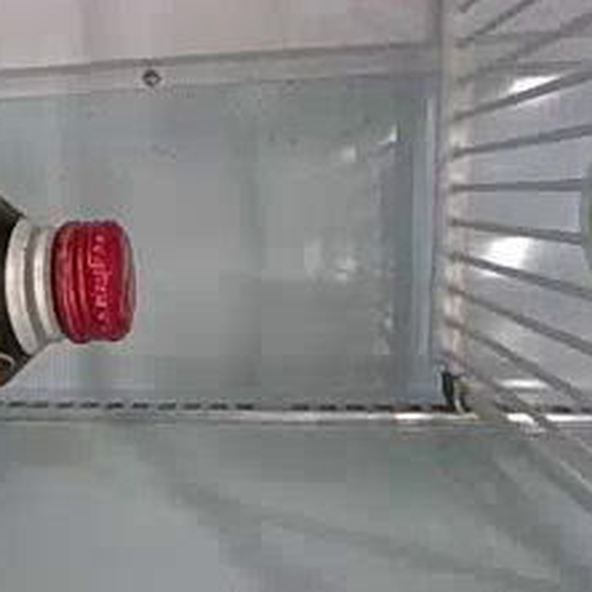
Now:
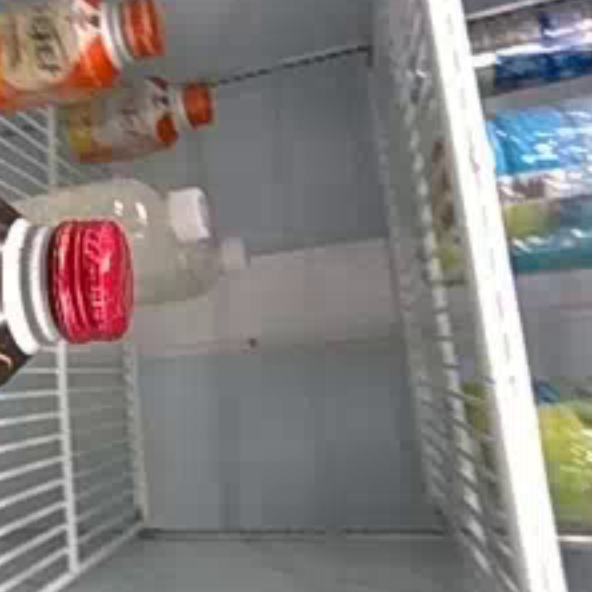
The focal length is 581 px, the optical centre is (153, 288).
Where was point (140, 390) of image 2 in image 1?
out of view
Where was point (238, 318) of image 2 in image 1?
[127, 20]
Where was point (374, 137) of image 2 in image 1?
out of view
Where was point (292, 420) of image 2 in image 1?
[212, 217]
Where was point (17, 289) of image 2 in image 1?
moved
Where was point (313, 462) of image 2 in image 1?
[242, 291]
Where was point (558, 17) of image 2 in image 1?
out of view
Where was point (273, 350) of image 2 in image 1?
[189, 87]
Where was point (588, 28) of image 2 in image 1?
out of view
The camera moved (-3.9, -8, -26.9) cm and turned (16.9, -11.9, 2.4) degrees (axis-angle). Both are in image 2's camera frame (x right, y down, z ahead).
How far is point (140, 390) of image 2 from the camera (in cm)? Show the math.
In image 1: out of view, so can't triangulate
Estimated depth ≈ 62.7 cm
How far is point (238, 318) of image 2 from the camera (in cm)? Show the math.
In image 1: (127, 20)
Lens distortion: small
With the camera's turn undone = (127, 20) rotated by (-16.9, 11.9, -2.4) degrees = (239, 205)
Parallax in y = 205 - 318 = -113 px
Pixels from centre = 205 - 288 = -83 px
Depth = (focal length * move down - pixels from centre * move ahead) / parallax = (581 * (-8) - (-83) * (-26.9)) / (-113) = (-4648 - 2232.7) / (-113) = -6880.7 / (-113) = 60.9 cm
